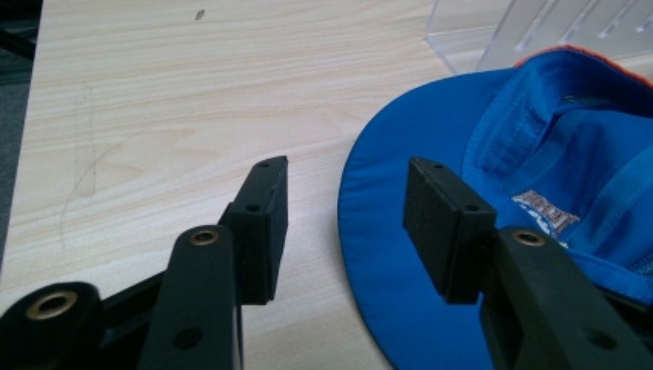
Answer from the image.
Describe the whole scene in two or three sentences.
A blue hat lies upside down on a pale wood-grain table, with its brim reaching between two black gripper jaws. An orange edge and a label inside the hat can be seen on the right. Behind it stands a clear, slotted plastic object.

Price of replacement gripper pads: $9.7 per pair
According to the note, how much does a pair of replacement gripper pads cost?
$9.7 per pair

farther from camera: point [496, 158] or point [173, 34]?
Point [173, 34].

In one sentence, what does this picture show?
It shows a black two-jawed gripper positioned around the edge of a blue hat on a light wood-grain surface.

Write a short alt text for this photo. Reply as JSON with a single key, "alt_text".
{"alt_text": "Black gripper jaws over a light wooden table, on either side of the edge of a blue hat"}

